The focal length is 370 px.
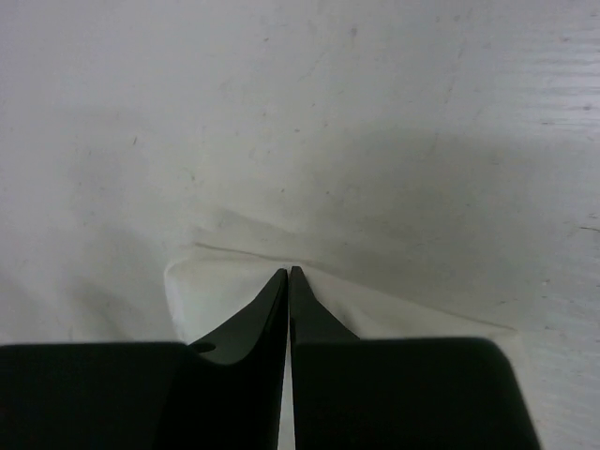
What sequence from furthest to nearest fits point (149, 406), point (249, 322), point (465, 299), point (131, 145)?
point (131, 145)
point (465, 299)
point (249, 322)
point (149, 406)

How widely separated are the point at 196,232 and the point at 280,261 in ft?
0.189

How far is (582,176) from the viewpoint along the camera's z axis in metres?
0.104

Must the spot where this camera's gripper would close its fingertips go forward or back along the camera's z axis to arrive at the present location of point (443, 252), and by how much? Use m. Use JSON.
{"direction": "back", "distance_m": 0.019}

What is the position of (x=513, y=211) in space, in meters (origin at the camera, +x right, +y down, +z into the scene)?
(0.067, -0.005, 0.116)

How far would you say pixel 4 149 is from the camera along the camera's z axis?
330 millimetres

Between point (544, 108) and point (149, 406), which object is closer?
point (149, 406)

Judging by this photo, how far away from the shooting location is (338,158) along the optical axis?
0.146 m

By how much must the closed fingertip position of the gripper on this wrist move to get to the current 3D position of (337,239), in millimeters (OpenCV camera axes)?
(20, -15, 4)

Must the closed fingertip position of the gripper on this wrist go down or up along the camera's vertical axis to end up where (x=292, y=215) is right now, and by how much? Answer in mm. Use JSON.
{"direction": "up", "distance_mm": 25}

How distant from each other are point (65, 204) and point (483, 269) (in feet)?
0.962

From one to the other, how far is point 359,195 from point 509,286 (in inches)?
2.39

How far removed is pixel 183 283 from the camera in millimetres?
212

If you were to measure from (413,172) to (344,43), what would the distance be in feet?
0.181

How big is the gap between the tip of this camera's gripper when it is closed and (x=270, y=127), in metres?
0.066

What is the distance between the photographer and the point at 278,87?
0.513ft

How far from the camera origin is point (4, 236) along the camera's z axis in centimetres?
36.7

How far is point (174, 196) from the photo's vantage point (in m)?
0.207

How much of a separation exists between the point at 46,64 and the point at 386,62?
0.850ft

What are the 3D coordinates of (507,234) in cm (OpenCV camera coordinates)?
(6.6, 0.2, 11.8)

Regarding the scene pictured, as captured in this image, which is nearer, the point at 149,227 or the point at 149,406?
the point at 149,406

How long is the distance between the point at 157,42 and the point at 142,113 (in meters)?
0.040

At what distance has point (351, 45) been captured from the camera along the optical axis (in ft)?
0.446

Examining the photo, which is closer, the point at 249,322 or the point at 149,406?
the point at 149,406

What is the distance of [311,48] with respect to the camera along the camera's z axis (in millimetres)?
145

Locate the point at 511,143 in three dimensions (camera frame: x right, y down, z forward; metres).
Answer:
(0.065, -0.026, 0.113)

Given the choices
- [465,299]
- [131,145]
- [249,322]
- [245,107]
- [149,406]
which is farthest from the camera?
[131,145]
